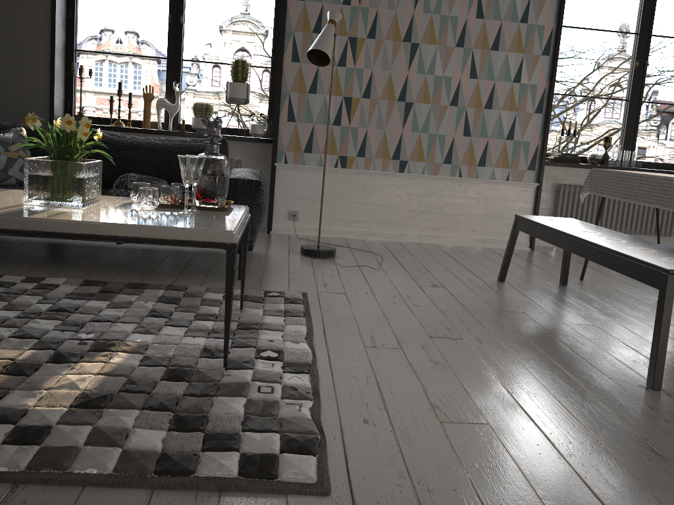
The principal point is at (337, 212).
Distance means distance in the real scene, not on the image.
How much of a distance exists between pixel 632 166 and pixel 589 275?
4.97 ft

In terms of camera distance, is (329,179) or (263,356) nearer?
(263,356)

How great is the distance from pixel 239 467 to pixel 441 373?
988 mm

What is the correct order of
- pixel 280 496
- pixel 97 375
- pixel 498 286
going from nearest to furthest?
1. pixel 280 496
2. pixel 97 375
3. pixel 498 286

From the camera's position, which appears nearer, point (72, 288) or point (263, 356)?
point (263, 356)

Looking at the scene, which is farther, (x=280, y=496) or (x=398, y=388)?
(x=398, y=388)

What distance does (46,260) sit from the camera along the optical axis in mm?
3409

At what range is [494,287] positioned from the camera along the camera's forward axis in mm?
3643

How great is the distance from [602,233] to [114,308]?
2.48 m

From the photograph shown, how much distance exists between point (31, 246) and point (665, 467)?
3596 millimetres

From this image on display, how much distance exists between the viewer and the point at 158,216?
2157mm

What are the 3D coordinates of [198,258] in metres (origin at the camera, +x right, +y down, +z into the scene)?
(-0.90, 0.30, 3.77)

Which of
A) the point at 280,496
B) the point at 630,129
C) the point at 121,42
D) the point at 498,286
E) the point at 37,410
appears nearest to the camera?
the point at 280,496

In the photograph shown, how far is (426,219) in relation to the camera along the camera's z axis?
5.06m

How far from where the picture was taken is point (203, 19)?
34.1 meters

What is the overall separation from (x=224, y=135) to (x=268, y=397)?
336cm

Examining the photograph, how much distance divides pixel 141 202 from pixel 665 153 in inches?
1638

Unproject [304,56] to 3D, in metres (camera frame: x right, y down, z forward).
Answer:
(-0.27, -1.29, 4.79)

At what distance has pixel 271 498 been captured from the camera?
1370 millimetres

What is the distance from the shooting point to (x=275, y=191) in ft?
16.1

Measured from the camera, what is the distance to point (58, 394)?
175 centimetres

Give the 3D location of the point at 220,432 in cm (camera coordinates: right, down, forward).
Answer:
(-32, 60, 160)

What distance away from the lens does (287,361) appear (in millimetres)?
2136
